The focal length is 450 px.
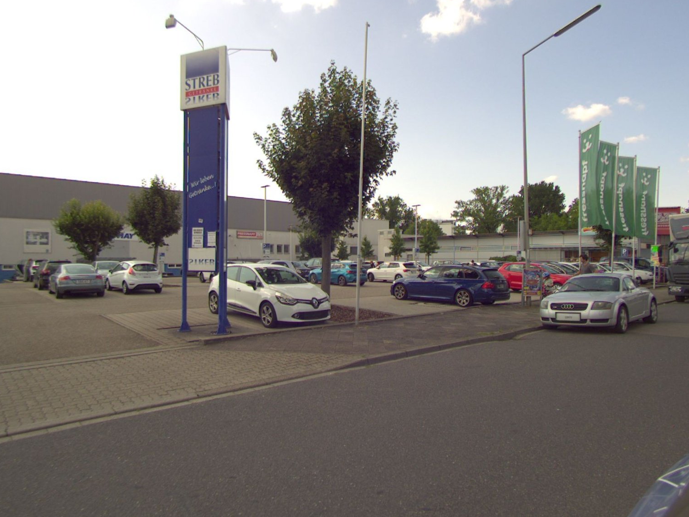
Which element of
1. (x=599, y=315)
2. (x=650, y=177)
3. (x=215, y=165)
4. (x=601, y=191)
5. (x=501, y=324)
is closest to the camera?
(x=215, y=165)

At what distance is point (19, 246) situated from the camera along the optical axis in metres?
51.7

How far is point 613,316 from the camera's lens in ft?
34.5

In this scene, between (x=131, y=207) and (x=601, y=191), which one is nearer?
(x=601, y=191)

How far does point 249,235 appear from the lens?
242 ft

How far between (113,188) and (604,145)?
57.2m

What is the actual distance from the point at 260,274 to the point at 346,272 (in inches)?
630

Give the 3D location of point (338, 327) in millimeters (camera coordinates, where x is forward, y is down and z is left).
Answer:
(10353, 1523, 164)

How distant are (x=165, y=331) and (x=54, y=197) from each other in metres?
55.6

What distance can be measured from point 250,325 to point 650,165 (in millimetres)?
26243

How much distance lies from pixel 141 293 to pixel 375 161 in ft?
44.1

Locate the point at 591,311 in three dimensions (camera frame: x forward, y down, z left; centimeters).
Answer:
(1065, 114, -552)

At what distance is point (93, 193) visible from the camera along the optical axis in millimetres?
57266

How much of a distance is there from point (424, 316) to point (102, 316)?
869 cm

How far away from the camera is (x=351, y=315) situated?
1306 cm

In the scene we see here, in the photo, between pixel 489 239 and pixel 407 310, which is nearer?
pixel 407 310

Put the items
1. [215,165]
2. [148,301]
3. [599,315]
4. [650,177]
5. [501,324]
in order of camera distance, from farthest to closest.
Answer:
[650,177] > [148,301] > [501,324] > [599,315] > [215,165]

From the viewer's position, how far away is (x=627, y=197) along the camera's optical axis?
978 inches

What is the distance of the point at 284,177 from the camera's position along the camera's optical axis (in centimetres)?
1371

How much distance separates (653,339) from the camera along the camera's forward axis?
31.2 feet

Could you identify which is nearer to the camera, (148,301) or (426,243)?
(148,301)

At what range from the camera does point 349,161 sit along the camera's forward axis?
13073 mm

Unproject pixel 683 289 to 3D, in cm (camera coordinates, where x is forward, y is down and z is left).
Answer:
(1907, 116, -1341)
